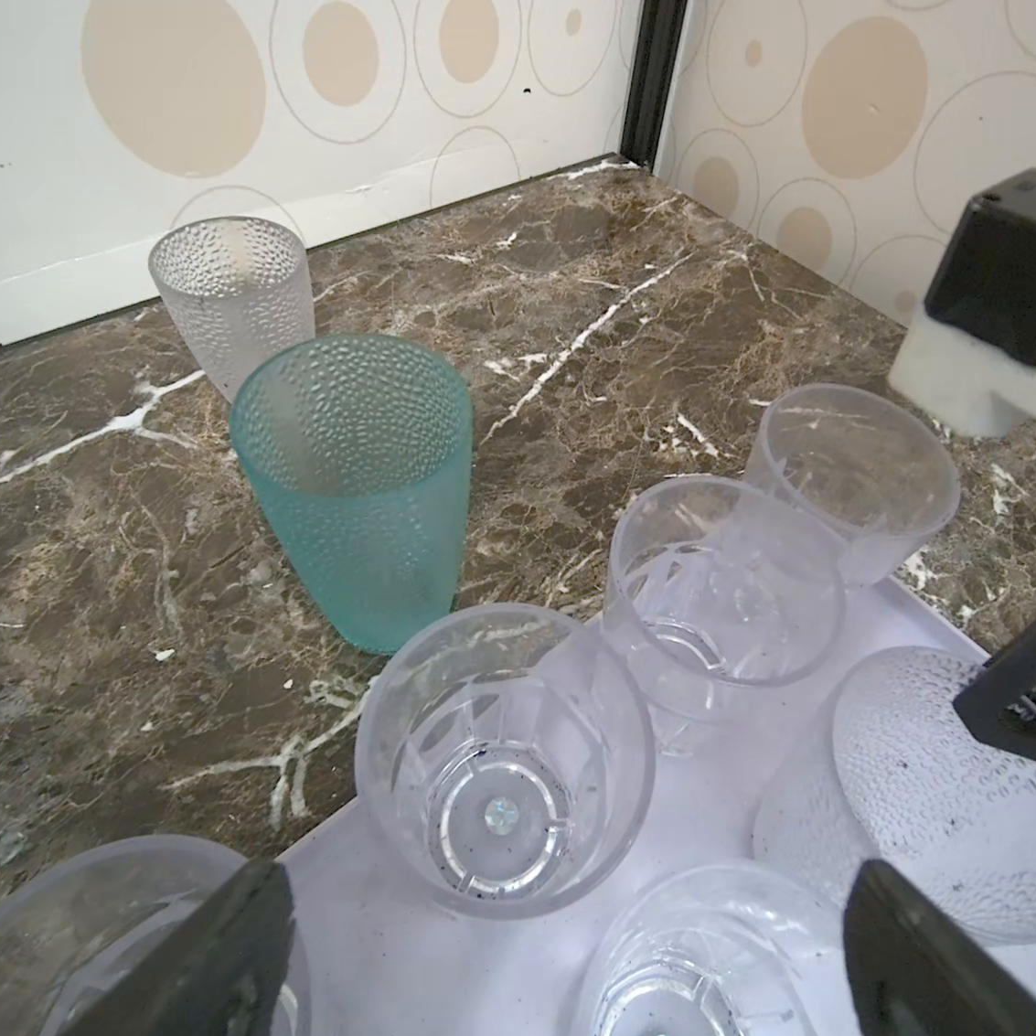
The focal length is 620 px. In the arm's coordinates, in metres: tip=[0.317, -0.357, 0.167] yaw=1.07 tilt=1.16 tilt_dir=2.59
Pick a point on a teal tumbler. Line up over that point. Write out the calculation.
Teal tumbler: at (356, 413)
Where the gripper would land: (513, 1008)
Gap right in the image ≈ -0.074 m
Gap up in the image ≈ 0.174 m
Image right, in the arm's axes = (cos(yaw), sin(yaw)) = (cos(1.07), sin(1.07)) = (0.480, 0.877)
Image up, in the arm's axes = (-sin(yaw), cos(yaw)) = (-0.877, 0.480)
Move = gap right × image right + gap up × image up = -0.074 × (0.480, 0.877) + 0.174 × (-0.877, 0.480) = (-0.188, 0.019) m
Target = tip + move = (0.317, -0.357) + (-0.188, 0.019) = (0.129, -0.338) m
Length of the move = √((-0.188)² + 0.019²) = 0.189 m
Lined up already (within 0.02 m)? 0.189 ≥ 0.02, so no
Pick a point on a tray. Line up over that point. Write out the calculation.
Tray: at (447, 992)
Where the gripper would land: (513, 1008)
Gap right in the image ≈ -0.023 m
Gap up in the image ≈ 0.005 m
Image right, in the arm's axes = (cos(yaw), sin(yaw)) = (cos(1.07), sin(1.07)) = (0.480, 0.877)
Image up, in the arm's axes = (-sin(yaw), cos(yaw)) = (-0.877, 0.480)
Move = gap right × image right + gap up × image up = -0.023 × (0.480, 0.877) + 0.005 × (-0.877, 0.480) = (-0.015, -0.018) m
Target = tip + move = (0.317, -0.357) + (-0.015, -0.018) = (0.302, -0.375) m
Length of the move = √((-0.015)² + (-0.018)²) = 0.023 m
Lined up already (within 0.02 m)? 0.023 ≥ 0.02, so no
